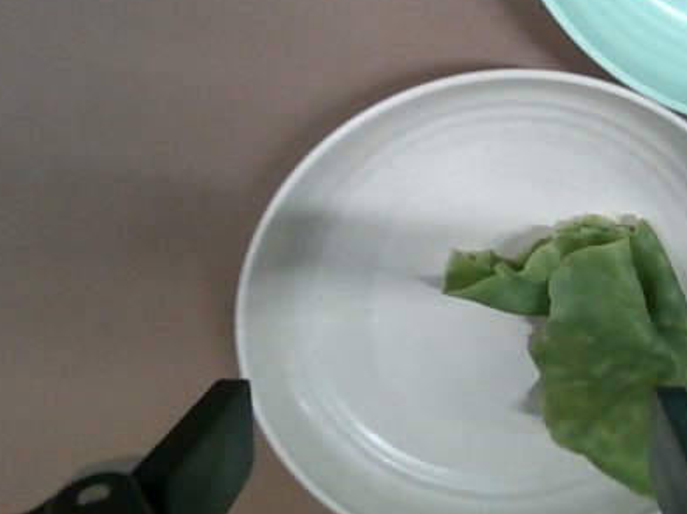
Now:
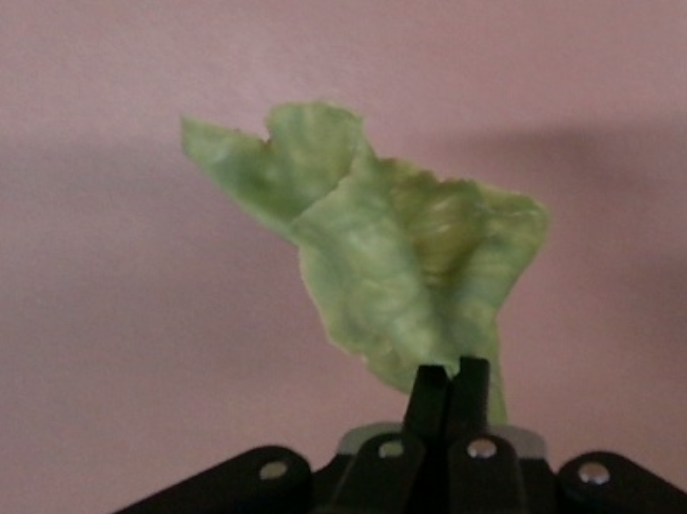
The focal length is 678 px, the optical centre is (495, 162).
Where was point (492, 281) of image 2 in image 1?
moved
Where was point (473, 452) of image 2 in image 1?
on the gripper
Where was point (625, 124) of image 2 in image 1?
out of view
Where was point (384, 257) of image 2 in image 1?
moved
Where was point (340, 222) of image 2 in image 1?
moved
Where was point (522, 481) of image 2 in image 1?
on the gripper
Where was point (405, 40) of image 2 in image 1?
out of view
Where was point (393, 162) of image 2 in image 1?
moved
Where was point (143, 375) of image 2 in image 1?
out of view
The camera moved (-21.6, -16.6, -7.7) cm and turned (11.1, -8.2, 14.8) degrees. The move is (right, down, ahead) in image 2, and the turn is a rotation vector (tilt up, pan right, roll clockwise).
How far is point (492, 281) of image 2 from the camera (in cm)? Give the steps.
In image 1: it moved, so can't triangulate
Estimated depth ≈ 16.1 cm
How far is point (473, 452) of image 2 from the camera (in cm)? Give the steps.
In image 1: it moves with the camera, so can't triangulate
Estimated depth ≈ 11.6 cm
